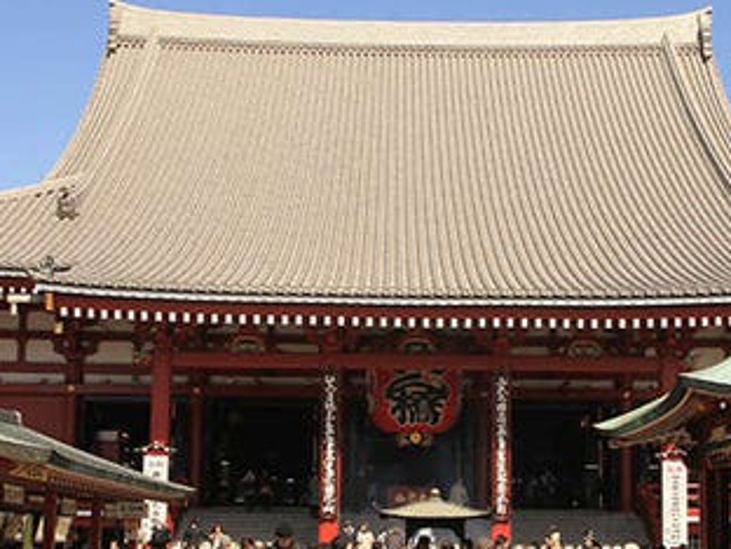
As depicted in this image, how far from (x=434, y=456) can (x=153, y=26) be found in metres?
16.5

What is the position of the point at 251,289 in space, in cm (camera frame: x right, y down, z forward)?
(-224, 30, 2699)

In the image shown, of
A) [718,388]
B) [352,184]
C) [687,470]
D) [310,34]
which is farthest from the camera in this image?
[310,34]

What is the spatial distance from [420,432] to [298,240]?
510cm

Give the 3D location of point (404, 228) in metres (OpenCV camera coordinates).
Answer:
(0.90, -1.06, 31.56)

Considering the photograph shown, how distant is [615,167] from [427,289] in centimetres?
950

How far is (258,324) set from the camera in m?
28.6

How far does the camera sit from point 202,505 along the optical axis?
32155 millimetres

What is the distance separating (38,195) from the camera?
32197 mm

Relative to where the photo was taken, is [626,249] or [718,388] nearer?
[718,388]

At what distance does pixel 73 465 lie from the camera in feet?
57.3

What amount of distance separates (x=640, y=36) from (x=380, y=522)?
1762cm

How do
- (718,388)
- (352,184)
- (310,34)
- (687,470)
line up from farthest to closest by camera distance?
(310,34) > (352,184) > (687,470) > (718,388)

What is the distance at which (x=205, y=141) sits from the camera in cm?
3606

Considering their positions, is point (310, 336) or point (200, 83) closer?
point (310, 336)

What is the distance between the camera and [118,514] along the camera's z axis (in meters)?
26.8

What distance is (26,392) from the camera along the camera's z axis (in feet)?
97.1

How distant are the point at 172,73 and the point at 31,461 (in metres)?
24.5

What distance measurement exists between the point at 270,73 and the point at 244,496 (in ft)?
42.0

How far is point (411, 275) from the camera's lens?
28.6m

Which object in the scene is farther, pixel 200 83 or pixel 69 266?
pixel 200 83

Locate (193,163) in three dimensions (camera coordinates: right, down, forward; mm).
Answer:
(-4371, -2822, 34974)

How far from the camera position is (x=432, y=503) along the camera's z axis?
976 inches
